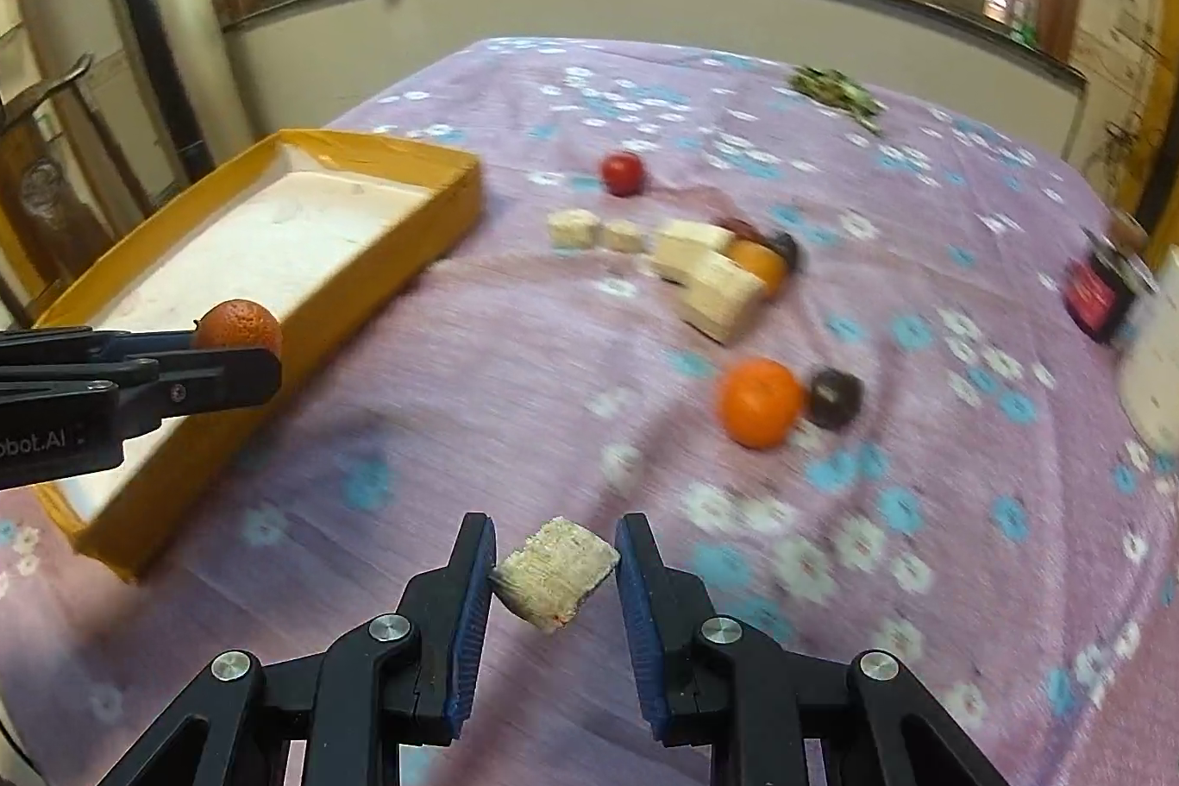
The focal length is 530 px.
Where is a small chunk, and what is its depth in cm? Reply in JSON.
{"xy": [545, 580], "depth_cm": 10.8}
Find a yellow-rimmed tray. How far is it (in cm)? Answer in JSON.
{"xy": [316, 226], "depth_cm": 34.4}
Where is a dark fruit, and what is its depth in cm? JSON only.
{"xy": [837, 393], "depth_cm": 19.8}
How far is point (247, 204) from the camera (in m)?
0.38
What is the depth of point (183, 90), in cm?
127.0
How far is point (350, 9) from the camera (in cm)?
127.5
